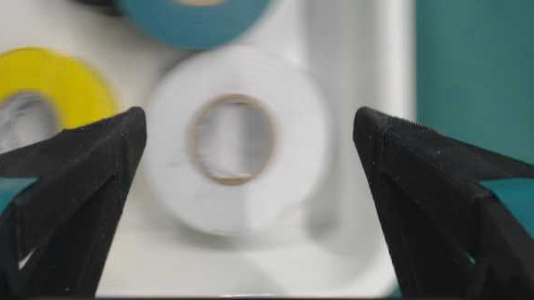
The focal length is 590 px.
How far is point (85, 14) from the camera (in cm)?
26.7
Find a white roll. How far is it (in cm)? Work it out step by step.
Position in the image: (237, 123)
Opposite edges: (229, 235), (244, 46)
Size in the image = √((244 - 229)² + (235 - 46)²) = 190 px
True size ≈ 7.5 cm
Depth = focal length × true size / size in the image = 590 × 7.5 / 190 = 23.3 cm
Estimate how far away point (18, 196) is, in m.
0.097
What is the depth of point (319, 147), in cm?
22.8
